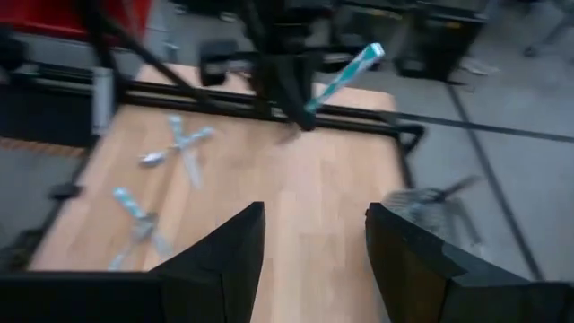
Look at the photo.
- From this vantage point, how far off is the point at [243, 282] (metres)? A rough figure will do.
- About 0.07 metres.
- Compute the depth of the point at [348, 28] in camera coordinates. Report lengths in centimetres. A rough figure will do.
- About 222 centimetres.
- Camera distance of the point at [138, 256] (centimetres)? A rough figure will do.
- About 53 centimetres.
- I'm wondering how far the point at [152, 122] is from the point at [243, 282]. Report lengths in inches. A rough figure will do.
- About 30 inches.
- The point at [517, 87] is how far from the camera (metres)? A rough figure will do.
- About 2.59 metres.
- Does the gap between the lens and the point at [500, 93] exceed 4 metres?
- No.
